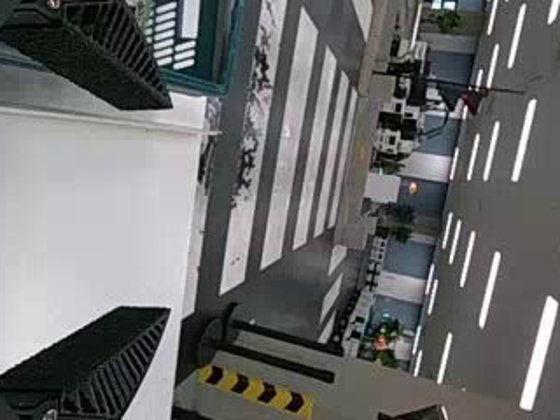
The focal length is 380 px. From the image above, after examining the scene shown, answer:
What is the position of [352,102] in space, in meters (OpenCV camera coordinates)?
(1.145, -1.686, 5.861)

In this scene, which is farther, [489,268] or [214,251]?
[489,268]

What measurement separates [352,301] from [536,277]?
812.2 centimetres

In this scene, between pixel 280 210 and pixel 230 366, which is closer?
pixel 230 366

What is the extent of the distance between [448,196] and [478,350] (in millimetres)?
8618

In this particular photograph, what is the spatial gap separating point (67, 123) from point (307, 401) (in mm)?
2382

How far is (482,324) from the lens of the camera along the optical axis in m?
5.851

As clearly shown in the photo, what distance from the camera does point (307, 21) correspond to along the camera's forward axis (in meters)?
3.240

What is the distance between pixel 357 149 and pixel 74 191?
22.130 ft

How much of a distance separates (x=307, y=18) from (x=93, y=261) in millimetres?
3256

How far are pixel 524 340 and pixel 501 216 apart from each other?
2621 mm

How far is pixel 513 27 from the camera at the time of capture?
7.786 m

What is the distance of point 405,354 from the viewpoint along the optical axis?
1277.6 centimetres

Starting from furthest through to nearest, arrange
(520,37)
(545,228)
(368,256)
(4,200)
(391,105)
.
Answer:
(368,256) > (391,105) > (520,37) > (545,228) > (4,200)

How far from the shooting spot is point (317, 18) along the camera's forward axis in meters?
3.488

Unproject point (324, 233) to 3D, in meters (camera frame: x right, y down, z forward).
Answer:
(0.695, 0.361, 5.795)

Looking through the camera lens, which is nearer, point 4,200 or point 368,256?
point 4,200

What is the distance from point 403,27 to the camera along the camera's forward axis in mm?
9226

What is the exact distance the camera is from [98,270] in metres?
0.500

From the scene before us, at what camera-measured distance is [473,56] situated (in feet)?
41.470

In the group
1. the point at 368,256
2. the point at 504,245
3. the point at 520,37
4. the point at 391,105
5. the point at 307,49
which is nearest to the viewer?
the point at 307,49

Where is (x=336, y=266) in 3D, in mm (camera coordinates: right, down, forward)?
(1166, 1152, 7641)

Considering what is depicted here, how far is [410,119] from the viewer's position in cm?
913.4
